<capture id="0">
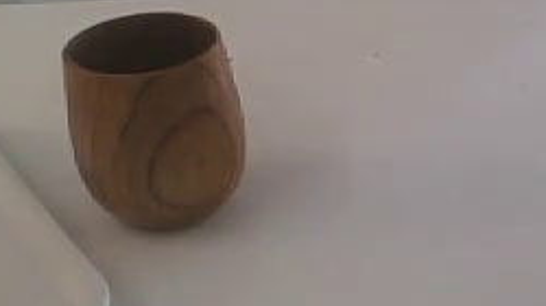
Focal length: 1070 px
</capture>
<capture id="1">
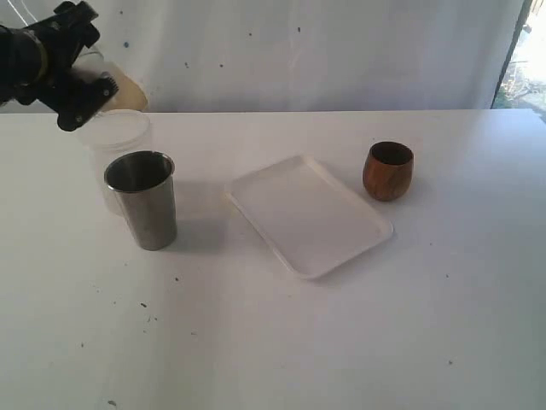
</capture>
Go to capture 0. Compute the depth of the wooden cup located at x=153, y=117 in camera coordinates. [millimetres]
467
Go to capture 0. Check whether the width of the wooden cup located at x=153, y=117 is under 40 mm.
no
